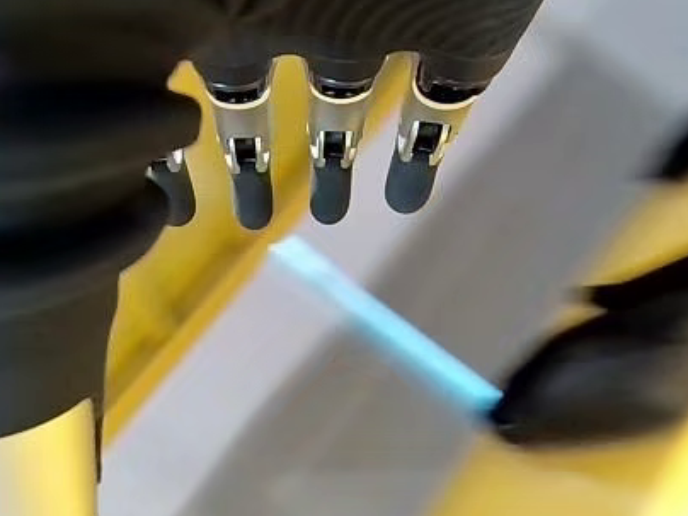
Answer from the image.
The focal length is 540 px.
Need to know the nearer one: point (x=97, y=239) or point (x=348, y=41).
A: point (x=348, y=41)
B: point (x=97, y=239)
B
Need to know the nearer one: point (x=336, y=108) or point (x=86, y=358).
A: point (x=336, y=108)
B: point (x=86, y=358)
B
